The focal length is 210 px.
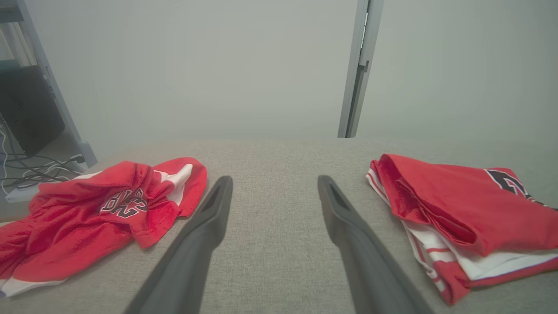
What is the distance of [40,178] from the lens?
987 millimetres

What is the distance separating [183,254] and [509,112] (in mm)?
1103

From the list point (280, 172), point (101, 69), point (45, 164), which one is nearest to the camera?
point (280, 172)

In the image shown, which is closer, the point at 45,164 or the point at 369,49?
the point at 369,49

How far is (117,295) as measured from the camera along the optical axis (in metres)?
0.179

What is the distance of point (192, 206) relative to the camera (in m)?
0.258

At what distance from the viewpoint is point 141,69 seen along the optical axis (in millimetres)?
650

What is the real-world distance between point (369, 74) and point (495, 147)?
39.2 cm

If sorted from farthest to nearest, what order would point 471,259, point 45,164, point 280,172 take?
point 45,164 > point 280,172 > point 471,259

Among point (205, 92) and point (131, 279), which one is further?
point (205, 92)

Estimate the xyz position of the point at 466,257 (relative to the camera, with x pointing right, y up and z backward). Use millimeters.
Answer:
(165, -80, -182)

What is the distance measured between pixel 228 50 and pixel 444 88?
0.705 meters

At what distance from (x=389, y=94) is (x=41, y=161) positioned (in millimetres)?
1762

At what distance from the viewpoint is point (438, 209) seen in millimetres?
207

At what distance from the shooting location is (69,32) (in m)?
0.589

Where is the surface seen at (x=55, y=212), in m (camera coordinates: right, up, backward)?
(-0.223, -0.045, -0.203)

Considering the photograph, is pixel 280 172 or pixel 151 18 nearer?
pixel 280 172

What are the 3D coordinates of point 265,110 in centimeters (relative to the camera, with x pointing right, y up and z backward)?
(-4.5, 19.2, -72.3)

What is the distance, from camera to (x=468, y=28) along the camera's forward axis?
601mm

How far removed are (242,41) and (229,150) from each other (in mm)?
394

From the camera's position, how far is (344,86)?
69.3cm

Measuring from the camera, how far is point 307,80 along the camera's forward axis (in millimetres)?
679

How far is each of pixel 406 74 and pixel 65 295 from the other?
879 mm
